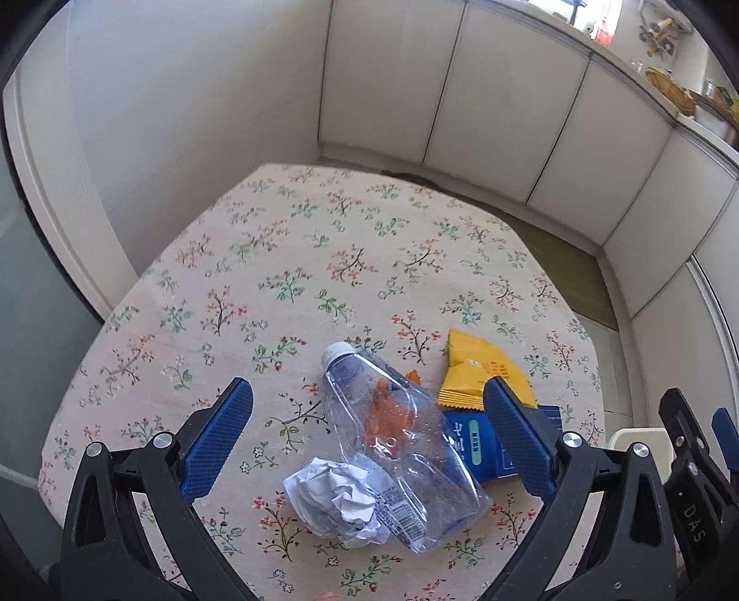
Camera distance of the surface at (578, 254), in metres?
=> 0.909 metres
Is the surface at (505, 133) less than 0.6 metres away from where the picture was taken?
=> no
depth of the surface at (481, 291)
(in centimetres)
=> 33.3 centimetres
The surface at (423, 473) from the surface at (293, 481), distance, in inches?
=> 3.5 inches
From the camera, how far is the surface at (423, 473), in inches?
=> 5.9 inches
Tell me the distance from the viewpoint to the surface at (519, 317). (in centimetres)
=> 32.1 centimetres
